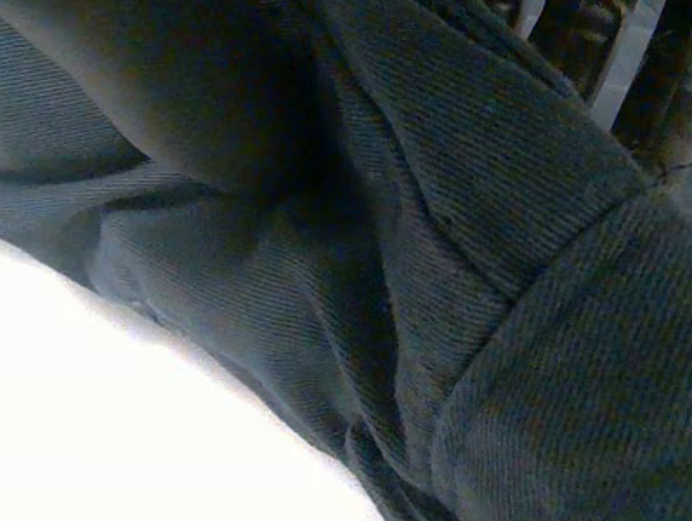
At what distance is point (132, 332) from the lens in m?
0.172

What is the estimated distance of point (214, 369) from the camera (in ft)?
0.554

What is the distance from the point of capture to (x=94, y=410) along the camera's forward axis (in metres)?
0.159

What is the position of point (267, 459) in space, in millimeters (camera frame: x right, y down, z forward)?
(-17, 44, 157)

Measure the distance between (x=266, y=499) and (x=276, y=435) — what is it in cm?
1.5

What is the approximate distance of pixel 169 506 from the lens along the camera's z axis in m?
0.149

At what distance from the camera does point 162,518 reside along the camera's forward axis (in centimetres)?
14.7

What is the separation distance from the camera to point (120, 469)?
5.99 inches

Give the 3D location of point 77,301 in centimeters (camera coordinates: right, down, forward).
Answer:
(-6.5, 1.0, 17.5)

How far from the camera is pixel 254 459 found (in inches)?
6.18

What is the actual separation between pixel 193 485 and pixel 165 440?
0.040ft

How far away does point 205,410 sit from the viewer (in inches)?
6.40

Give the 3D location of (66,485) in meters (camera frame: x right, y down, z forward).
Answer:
(-0.057, 0.046, 0.149)

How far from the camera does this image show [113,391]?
16.3 cm
